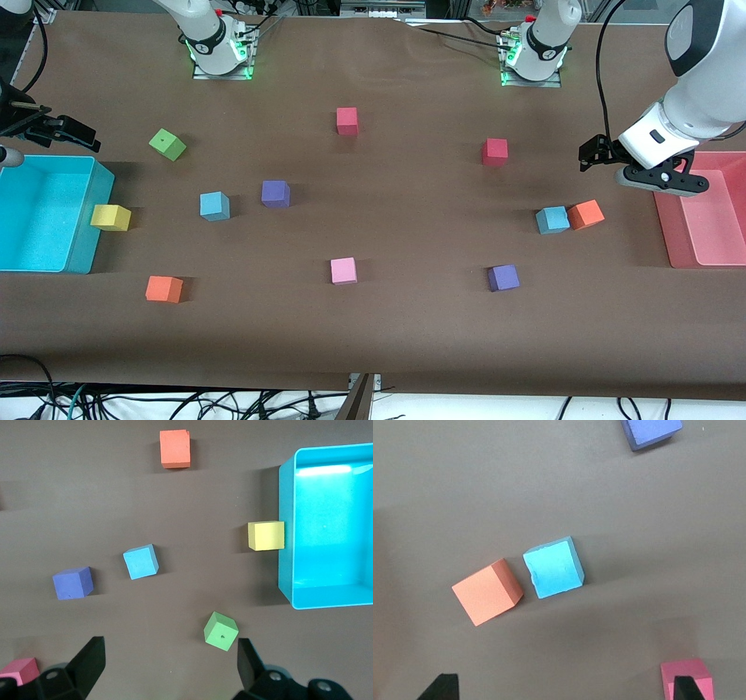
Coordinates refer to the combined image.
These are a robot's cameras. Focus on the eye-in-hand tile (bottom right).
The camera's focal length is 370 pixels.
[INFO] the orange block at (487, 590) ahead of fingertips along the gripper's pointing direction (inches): 12
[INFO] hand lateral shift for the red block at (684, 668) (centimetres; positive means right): +14
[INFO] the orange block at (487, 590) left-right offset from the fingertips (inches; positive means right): -5
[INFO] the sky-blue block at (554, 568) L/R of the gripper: left
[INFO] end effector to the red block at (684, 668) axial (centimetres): 33
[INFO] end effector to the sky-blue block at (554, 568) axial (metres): 0.29
